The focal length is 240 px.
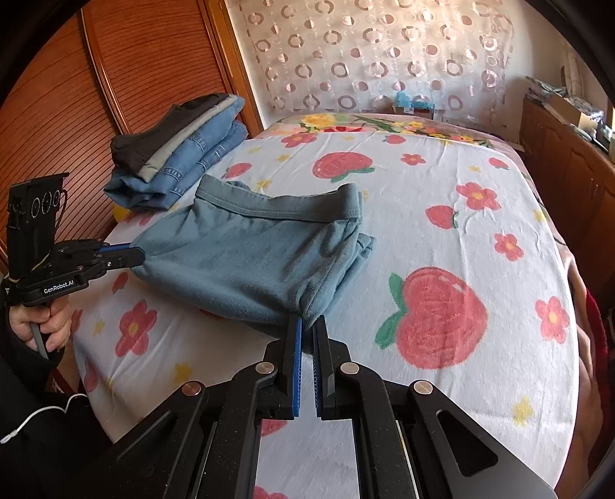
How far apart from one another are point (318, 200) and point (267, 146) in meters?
0.28

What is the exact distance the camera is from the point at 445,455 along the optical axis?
0.134 feet

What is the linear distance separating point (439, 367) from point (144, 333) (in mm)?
257

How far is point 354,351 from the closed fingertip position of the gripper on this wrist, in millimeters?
44

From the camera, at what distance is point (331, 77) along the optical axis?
1603mm

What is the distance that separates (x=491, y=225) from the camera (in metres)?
0.19

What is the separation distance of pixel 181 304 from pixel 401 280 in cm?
19.9

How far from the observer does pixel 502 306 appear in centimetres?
14.2

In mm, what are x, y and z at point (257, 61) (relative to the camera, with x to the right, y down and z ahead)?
(-435, -1872, 1636)

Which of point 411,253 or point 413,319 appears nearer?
point 413,319

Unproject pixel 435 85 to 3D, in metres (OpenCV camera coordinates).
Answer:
(1.016, -1.426, 1.329)

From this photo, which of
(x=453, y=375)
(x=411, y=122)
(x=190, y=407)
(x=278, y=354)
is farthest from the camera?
(x=411, y=122)

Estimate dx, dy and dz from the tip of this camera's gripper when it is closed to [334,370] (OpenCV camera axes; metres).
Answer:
(0.009, -0.001, -0.048)

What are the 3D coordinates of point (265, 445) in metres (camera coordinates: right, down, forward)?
(-0.025, 0.113, 0.126)

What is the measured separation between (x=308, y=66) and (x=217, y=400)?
2302 millimetres

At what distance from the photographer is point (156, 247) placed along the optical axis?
0.21 metres

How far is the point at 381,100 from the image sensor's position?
1628 millimetres

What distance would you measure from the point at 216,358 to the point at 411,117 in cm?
162.0

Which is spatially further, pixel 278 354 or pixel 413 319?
pixel 413 319

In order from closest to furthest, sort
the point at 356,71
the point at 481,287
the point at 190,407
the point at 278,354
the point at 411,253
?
1. the point at 190,407
2. the point at 278,354
3. the point at 481,287
4. the point at 411,253
5. the point at 356,71

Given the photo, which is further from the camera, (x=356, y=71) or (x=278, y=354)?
(x=356, y=71)

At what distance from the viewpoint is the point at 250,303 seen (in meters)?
0.15

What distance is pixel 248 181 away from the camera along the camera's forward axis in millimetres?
328

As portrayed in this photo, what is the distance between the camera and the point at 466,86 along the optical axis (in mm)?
1199

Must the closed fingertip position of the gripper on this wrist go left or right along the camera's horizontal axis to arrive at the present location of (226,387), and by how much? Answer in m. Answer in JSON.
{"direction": "left", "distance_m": 0.028}

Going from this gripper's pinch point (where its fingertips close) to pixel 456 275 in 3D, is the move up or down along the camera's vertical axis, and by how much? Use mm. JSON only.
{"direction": "up", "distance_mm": 30}

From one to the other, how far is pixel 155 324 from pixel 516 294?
12.84 inches
